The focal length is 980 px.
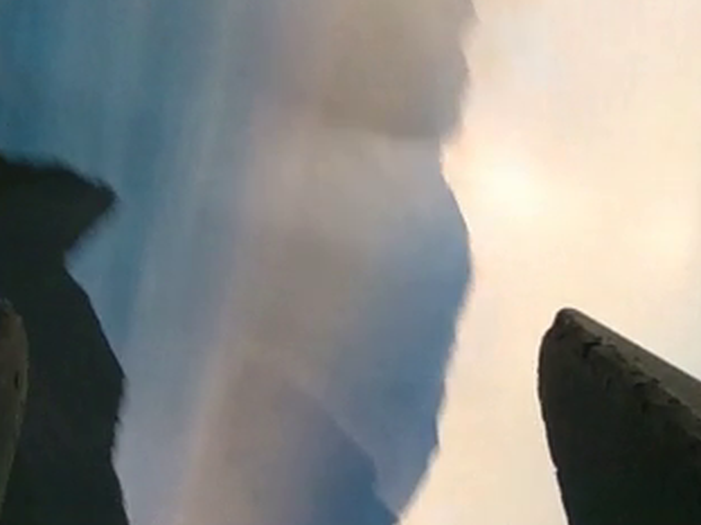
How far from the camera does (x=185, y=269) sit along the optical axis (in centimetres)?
18.6

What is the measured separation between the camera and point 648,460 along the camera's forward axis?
0.351 ft

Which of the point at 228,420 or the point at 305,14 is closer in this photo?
the point at 305,14

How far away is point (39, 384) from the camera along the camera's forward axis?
7.67 inches

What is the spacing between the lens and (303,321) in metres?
0.195

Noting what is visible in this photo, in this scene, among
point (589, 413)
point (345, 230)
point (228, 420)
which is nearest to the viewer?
point (589, 413)

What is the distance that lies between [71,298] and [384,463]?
79mm

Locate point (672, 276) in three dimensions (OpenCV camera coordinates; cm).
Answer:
(6.5, 0.3, 20.2)

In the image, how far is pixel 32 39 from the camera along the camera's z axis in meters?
0.158

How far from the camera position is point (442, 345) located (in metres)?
0.203

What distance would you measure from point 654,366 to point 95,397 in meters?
0.122

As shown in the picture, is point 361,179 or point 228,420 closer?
point 361,179

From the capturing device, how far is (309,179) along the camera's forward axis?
17.8 centimetres

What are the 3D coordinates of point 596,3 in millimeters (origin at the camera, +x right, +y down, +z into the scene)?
(42, -45, 168)

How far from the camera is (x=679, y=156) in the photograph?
0.613 ft

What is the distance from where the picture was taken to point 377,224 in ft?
0.608

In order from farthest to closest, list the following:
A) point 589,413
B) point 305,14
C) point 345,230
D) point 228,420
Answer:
point 228,420
point 345,230
point 305,14
point 589,413

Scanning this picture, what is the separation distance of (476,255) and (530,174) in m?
0.019

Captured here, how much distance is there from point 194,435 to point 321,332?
36 millimetres

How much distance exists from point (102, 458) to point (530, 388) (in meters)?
0.093

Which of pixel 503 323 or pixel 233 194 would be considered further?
pixel 503 323

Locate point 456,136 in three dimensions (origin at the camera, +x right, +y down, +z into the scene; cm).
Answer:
(1.9, -2.3, 17.8)

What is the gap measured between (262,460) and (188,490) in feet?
0.059
